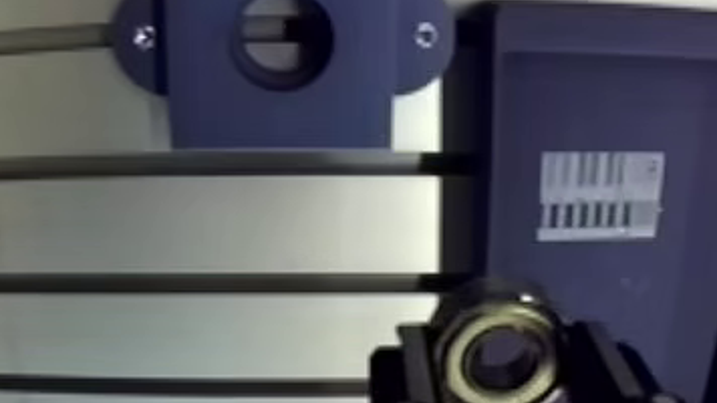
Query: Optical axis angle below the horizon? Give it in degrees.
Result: 69 deg
